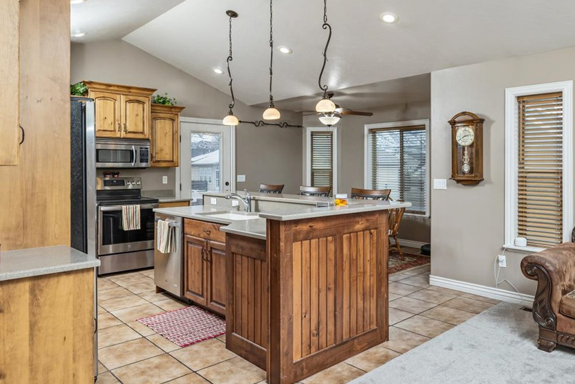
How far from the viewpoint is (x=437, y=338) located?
128 inches

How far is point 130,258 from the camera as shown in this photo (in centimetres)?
573

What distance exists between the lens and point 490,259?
14.1ft

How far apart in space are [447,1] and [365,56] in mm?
1376

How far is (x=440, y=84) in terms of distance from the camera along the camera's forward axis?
15.1 ft

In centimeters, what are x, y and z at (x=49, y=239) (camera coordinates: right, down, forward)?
(-129, 26, 239)

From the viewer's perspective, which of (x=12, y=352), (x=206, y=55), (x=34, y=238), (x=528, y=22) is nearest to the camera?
(x=12, y=352)

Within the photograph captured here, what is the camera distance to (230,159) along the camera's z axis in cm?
754

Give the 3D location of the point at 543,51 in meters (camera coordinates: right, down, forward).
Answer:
(2.37, -1.30, 3.82)

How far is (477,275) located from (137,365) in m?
3.38

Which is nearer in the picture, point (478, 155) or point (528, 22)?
point (528, 22)

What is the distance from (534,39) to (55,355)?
419 centimetres

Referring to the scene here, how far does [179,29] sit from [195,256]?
3.21 metres

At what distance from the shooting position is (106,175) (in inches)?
230

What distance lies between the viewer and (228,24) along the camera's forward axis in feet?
16.9

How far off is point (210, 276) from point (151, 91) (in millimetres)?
3188

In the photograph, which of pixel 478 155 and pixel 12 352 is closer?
pixel 12 352

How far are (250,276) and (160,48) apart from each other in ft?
15.3

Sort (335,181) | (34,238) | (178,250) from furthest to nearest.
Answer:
(335,181) → (178,250) → (34,238)

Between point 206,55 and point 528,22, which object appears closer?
point 528,22

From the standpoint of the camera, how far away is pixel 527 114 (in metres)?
4.03

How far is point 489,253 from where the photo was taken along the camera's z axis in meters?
4.29

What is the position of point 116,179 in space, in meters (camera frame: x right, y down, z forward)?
(-2.30, -0.16, 5.91)
